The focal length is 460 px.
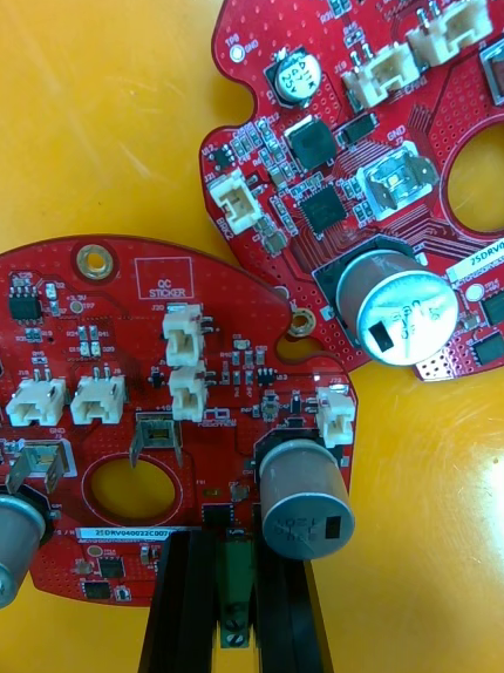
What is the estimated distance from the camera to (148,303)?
78mm

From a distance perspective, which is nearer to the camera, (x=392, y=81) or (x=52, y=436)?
(x=392, y=81)

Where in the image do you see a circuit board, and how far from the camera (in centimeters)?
(108, 351), 8.2 centimeters

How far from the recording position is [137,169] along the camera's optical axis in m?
0.08

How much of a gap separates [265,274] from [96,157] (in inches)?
1.50

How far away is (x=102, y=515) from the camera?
9.8 cm

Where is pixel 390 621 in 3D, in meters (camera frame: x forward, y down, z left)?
(0.116, 0.071, -0.034)

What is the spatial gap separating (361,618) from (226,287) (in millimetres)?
92

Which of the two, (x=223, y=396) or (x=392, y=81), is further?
(x=223, y=396)

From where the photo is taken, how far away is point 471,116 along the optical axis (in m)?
0.07

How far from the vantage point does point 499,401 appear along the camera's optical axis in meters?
0.10

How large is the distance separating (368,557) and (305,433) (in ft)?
0.14

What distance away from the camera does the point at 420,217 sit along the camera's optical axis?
0.263 feet

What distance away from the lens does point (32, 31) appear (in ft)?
0.25

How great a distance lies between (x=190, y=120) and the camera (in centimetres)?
8.2

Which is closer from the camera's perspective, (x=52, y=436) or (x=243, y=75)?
(x=243, y=75)

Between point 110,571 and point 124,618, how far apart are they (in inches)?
0.89

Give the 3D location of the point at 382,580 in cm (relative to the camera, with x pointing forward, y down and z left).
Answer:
(11.2, 5.9, -3.1)
